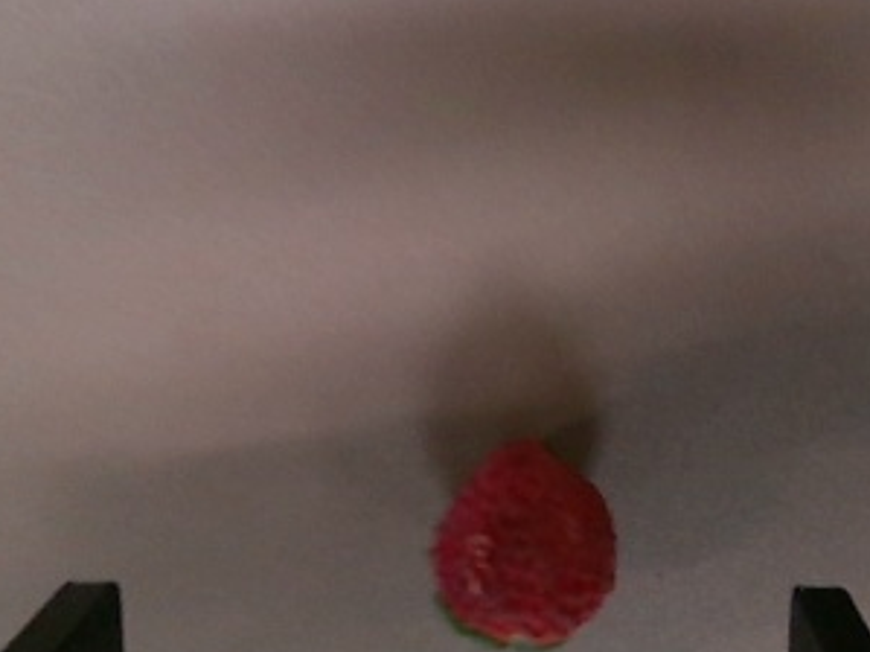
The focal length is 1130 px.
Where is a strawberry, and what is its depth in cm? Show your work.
Pixel: (525, 557)
Opposite edges: (466, 627), (585, 480)
Size in the image = sqrt((585 - 466)^2 + (627 - 480)^2) = 189 px
Real size: about 3.0 cm
Depth = focal length * real size / size in the image = 1130 * 3.0 / 189 = 17.9 cm
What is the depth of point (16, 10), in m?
0.178
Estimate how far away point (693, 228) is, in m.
0.190
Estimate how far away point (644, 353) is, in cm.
19.7
